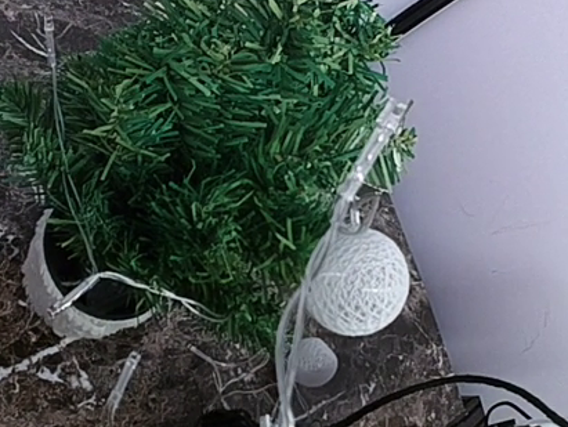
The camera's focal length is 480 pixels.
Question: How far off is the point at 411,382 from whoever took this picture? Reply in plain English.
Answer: About 63.1 cm.

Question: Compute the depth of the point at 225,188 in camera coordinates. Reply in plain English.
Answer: It's 18.4 cm away.

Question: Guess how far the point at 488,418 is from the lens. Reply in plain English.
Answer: Somewhere near 76.4 cm.

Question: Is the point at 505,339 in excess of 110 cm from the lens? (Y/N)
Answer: N

